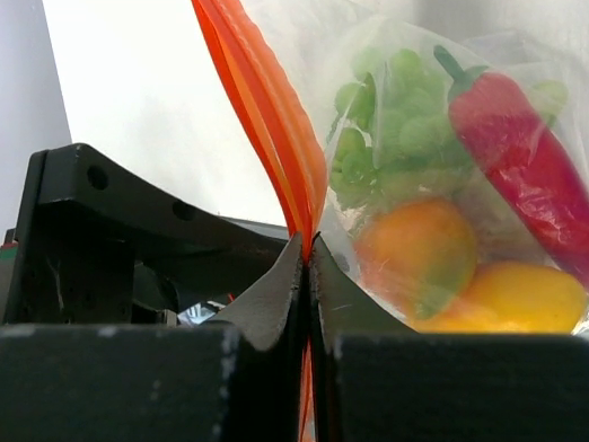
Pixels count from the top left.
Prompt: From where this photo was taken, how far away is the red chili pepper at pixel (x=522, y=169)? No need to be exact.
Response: About 25cm

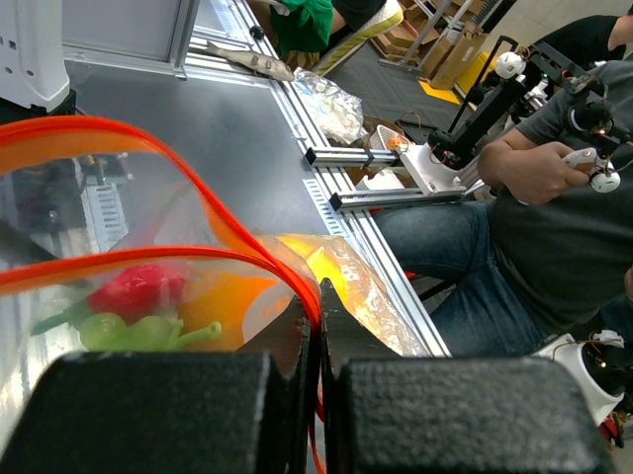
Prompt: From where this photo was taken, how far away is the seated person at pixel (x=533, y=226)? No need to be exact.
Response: About 83cm

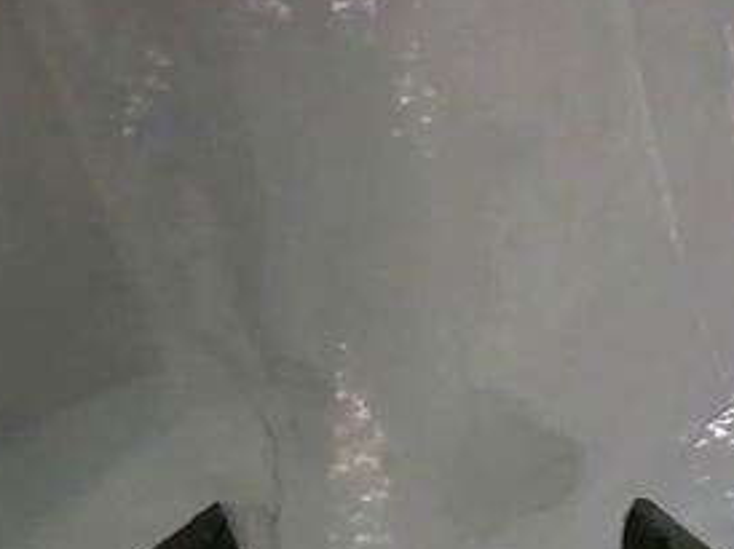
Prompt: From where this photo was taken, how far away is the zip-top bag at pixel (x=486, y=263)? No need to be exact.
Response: About 23cm

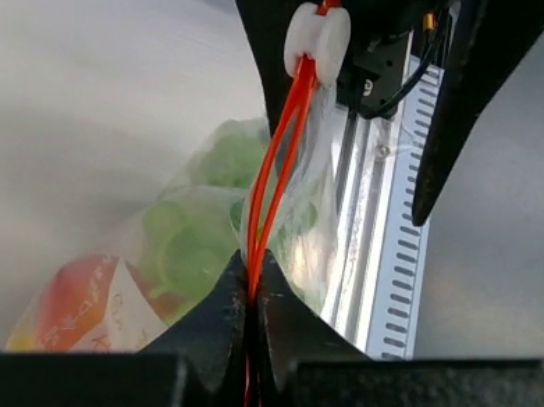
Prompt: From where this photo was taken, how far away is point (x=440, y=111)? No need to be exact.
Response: About 13cm

